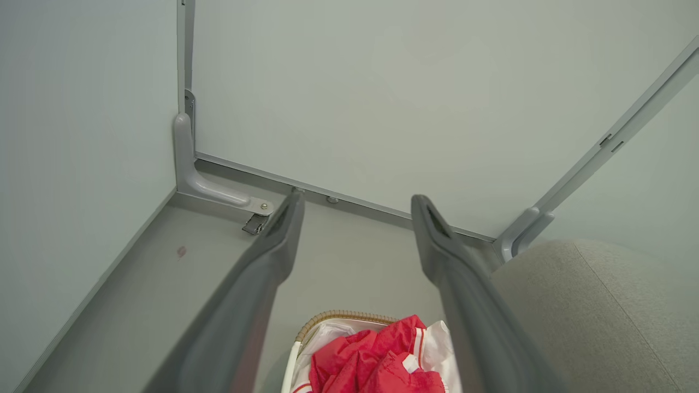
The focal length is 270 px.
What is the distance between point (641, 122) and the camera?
621 mm

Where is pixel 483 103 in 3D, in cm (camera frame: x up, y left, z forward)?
(18.8, -29.9, 59.4)

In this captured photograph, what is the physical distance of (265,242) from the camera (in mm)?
79

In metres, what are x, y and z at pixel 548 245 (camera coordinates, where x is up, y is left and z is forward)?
(-0.122, -0.406, 0.536)

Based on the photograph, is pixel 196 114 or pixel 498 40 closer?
pixel 498 40

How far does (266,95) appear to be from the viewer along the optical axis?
22.87 inches

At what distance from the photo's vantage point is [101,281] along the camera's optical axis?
1.274 ft

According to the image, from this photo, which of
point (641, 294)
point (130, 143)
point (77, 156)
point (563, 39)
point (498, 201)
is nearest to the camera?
point (77, 156)

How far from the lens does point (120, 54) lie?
0.980ft

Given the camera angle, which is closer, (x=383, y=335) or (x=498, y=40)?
(x=383, y=335)

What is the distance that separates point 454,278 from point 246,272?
0.055 metres

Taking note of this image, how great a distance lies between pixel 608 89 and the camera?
22.55 inches

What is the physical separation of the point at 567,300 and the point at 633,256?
197 mm

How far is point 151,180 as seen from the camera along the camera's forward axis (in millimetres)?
457

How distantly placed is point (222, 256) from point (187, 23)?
1.538ft

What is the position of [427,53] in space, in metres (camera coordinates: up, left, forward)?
(0.268, -0.155, 0.531)

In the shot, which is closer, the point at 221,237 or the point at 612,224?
the point at 221,237

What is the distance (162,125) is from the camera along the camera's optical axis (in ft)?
1.438

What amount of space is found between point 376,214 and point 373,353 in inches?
20.09

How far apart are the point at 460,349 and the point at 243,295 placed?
5.5 centimetres

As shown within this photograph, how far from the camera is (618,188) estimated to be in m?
0.740

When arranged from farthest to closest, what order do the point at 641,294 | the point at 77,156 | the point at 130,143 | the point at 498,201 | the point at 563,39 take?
the point at 498,201
the point at 563,39
the point at 641,294
the point at 130,143
the point at 77,156

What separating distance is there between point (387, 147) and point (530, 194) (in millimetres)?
451
